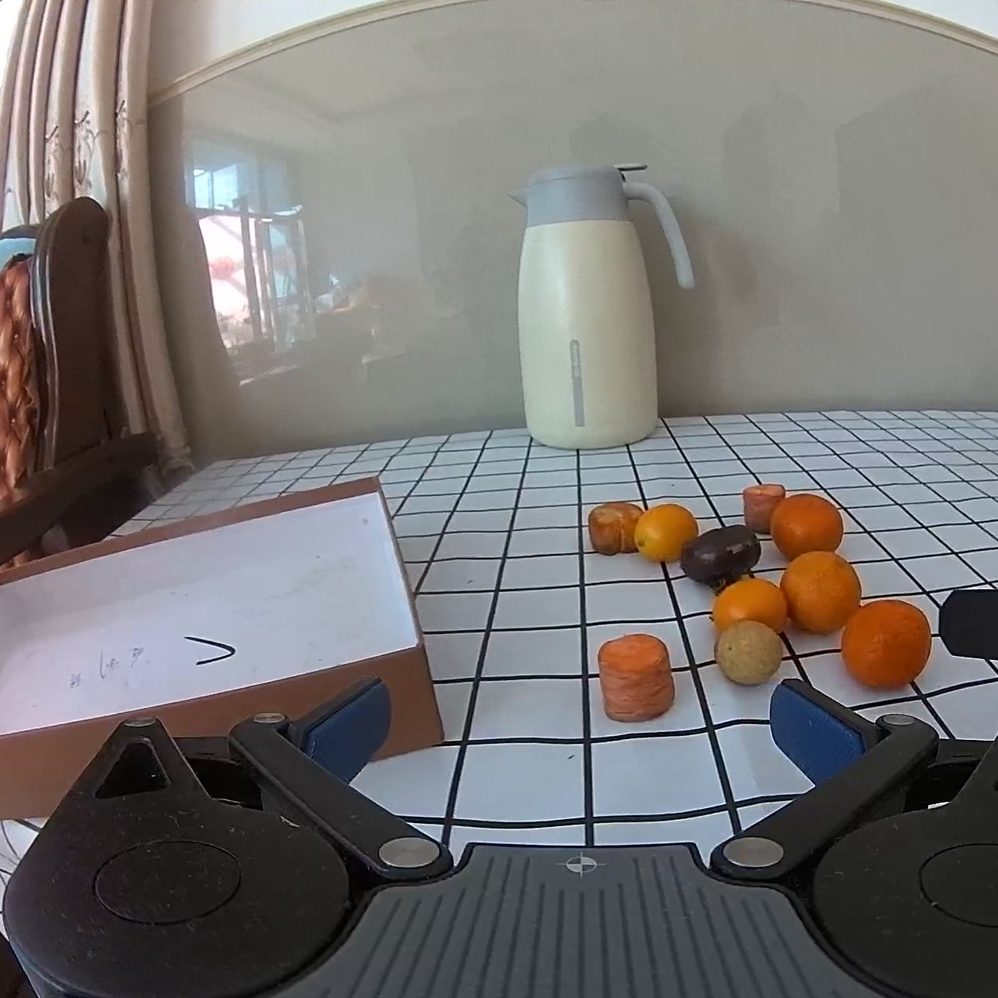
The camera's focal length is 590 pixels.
Q: If the image were rotated a full 360 degrees, which side would the tan ball be on, left or right?
A: Right
Q: After swapping the positions of the orange at (886, 644) and the cream jug in an editor, which side of the cream jug is the orange at (886, 644) on, right or left?
A: Left
Q: After a 180-degree roll of the camera about its lens axis, is the orange at (886, 644) pictured to the left or right of the cream jug?
A: Left
Q: If a depth map placed the tan ball at the distance where the cream jug really is, would the mapped distance for the tan ball be too low or too high?
A: Too high
Q: If the two were slid sideways, each keeping its distance from the camera, until they overlapped in the picture, which of the orange at (886, 644) or the cream jug would be partly hidden?
A: The cream jug
